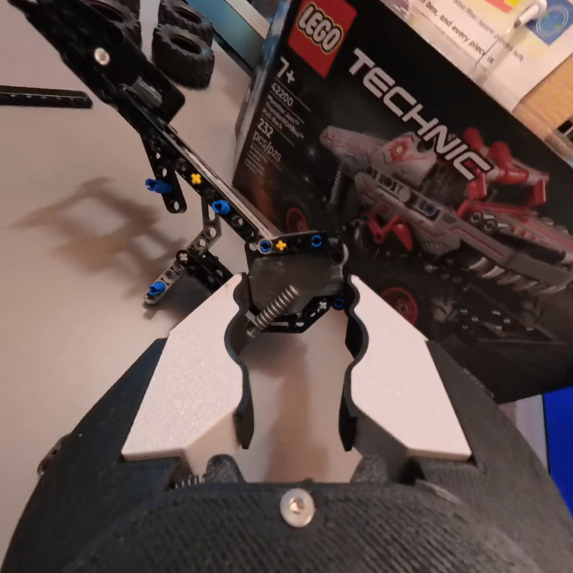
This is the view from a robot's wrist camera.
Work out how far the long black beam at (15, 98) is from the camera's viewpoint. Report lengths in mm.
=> It's 198 millimeters away.
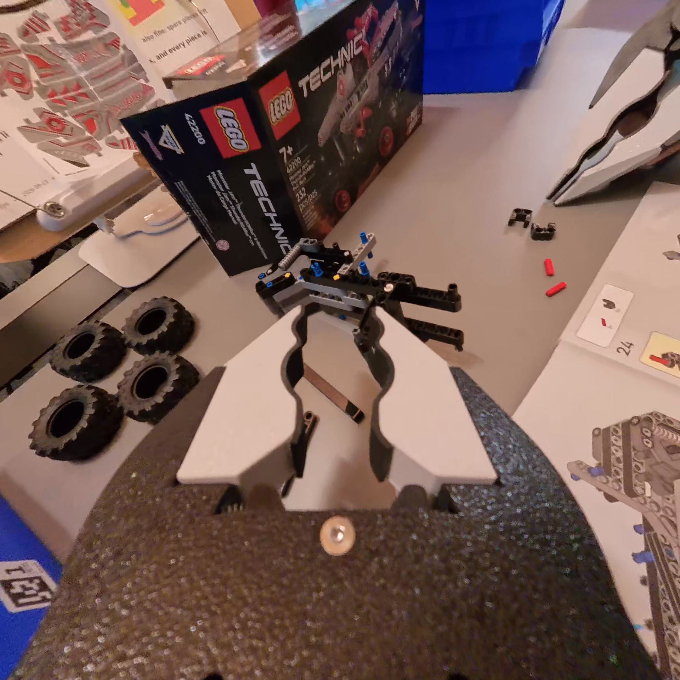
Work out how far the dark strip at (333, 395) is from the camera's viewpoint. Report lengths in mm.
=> It's 199 millimeters away.
